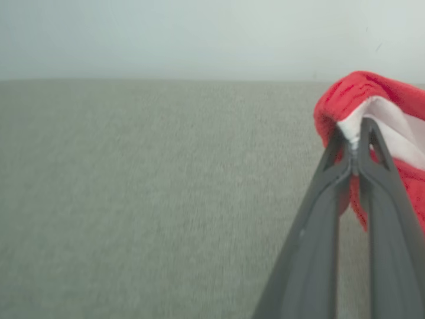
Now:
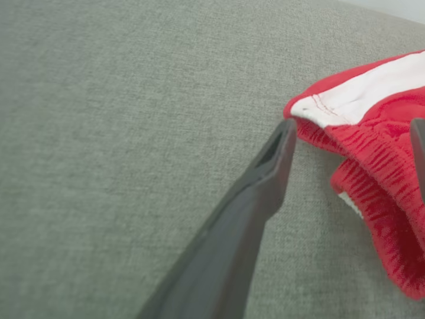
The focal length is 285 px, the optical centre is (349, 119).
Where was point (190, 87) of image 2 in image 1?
[145, 192]
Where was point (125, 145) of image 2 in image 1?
[103, 246]
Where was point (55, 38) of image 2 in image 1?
[44, 179]
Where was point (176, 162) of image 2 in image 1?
[139, 250]
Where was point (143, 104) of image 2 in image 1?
[113, 213]
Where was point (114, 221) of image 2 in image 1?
[100, 299]
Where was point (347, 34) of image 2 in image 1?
[273, 112]
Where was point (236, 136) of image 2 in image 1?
[181, 221]
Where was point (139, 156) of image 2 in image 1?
[113, 251]
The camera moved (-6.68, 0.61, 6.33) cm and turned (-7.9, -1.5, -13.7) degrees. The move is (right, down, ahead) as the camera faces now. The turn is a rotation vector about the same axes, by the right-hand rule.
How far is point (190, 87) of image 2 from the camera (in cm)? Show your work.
Match in image 1: (145, 192)
Lens distortion: too large to triangulate
Estimated depth ≈ 15.3 cm
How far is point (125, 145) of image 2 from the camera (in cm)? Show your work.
Match in image 1: (103, 246)
Lens distortion: too large to triangulate
Estimated depth ≈ 12.2 cm
